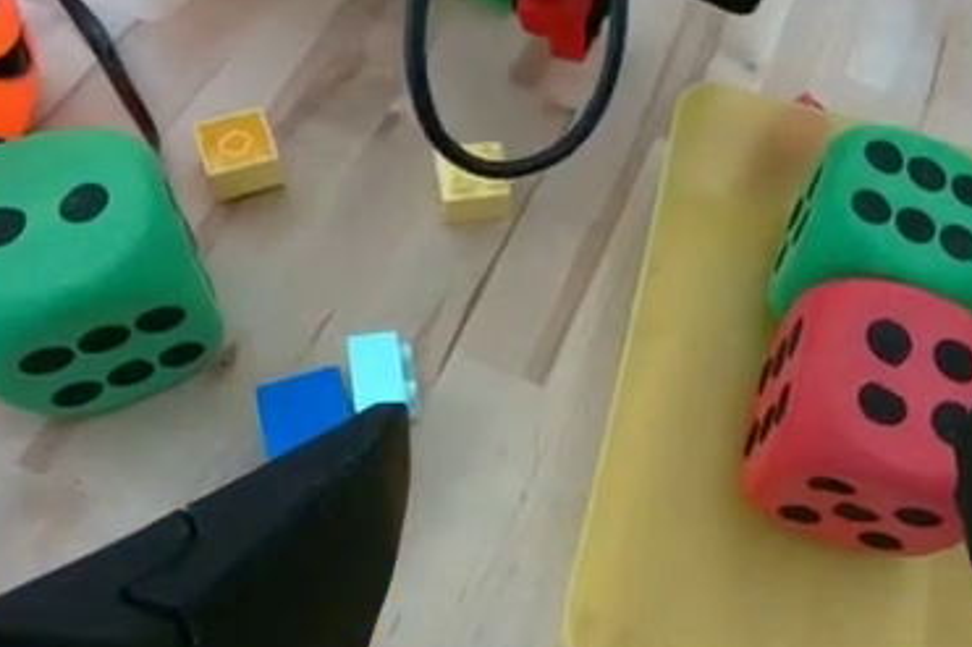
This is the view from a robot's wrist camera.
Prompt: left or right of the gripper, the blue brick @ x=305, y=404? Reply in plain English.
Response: For the blue brick @ x=305, y=404, it's left.

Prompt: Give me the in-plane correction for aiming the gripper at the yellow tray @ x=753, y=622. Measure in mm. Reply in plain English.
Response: 49 millimeters to the right and 181 millimeters down.

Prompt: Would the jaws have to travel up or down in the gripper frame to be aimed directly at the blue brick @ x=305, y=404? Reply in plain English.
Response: You'd move down.

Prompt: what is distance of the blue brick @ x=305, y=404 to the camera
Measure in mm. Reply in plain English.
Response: 318 millimeters from the camera.

